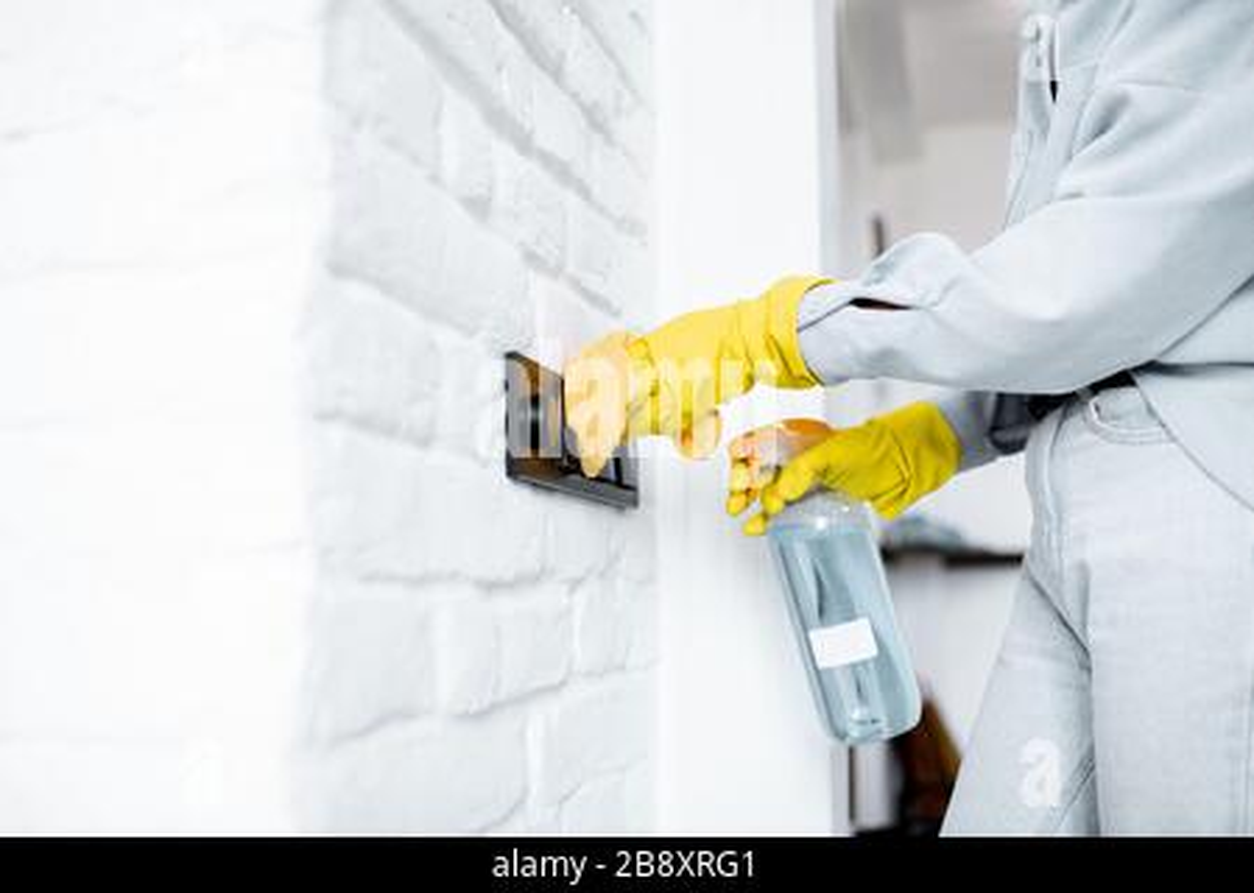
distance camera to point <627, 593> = 5 feet
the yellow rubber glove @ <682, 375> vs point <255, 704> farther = the yellow rubber glove @ <682, 375>
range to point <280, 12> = 4 feet
